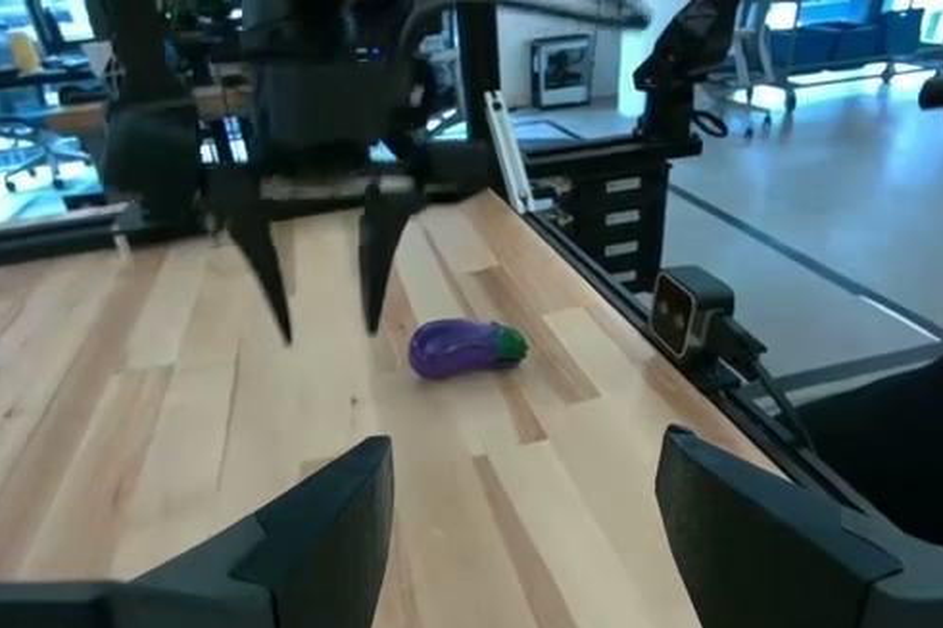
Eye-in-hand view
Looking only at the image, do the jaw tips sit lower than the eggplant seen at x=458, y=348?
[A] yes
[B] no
[A] yes
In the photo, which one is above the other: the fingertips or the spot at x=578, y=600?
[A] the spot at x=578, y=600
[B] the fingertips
[B] the fingertips
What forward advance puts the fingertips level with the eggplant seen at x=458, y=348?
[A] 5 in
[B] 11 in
[B] 11 in
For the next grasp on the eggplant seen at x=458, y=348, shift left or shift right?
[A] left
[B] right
[A] left
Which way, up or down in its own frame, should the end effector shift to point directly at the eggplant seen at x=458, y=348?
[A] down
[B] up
[A] down
